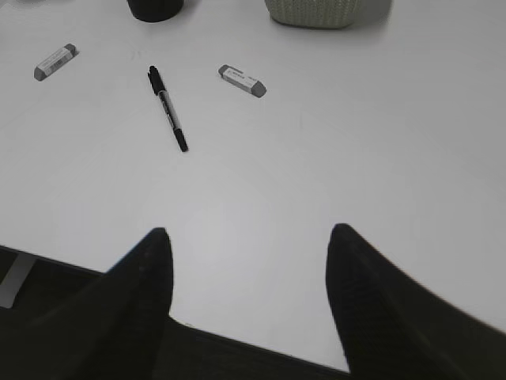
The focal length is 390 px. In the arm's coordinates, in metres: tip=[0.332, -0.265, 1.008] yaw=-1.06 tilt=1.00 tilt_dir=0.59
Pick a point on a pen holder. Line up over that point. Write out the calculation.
Pen holder: at (310, 13)
Spot straight below the gripper: (279, 358)
Error right in the picture ≈ 0.058 m
Error up in the picture ≈ 0.388 m
Picture right, in the arm's axes = (cos(yaw), sin(yaw)) = (cos(-1.06), sin(-1.06)) = (0.489, -0.872)
Picture up, in the arm's axes = (-sin(yaw), cos(yaw)) = (0.872, 0.489)
Move = error right × picture right + error up × picture up = 0.058 × (0.489, -0.872) + 0.388 × (0.872, 0.489) = (0.367, 0.139) m
Target = tip + move = (0.332, -0.265) + (0.367, 0.139) = (0.699, -0.126) m
Length of the move = √(0.367² + 0.139²) = 0.392 m
Lined up already (within 0.02 m)? 0.392 ≥ 0.02, so no
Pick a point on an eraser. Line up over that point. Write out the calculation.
Eraser: at (229, 73)
Spot straight below the gripper: (279, 358)
Error right in the picture ≈ -0.045 m
Error up in the picture ≈ 0.313 m
Picture right, in the arm's axes = (cos(yaw), sin(yaw)) = (cos(-1.06), sin(-1.06)) = (0.489, -0.872)
Picture up, in the arm's axes = (-sin(yaw), cos(yaw)) = (0.872, 0.489)
Move = error right × picture right + error up × picture up = -0.045 × (0.489, -0.872) + 0.313 × (0.872, 0.489) = (0.251, 0.192) m
Target = tip + move = (0.332, -0.265) + (0.251, 0.192) = (0.583, -0.073) m
Length of the move = √(0.251² + 0.192²) = 0.316 m
Lined up already (within 0.02 m)? 0.316 ≥ 0.02, so no
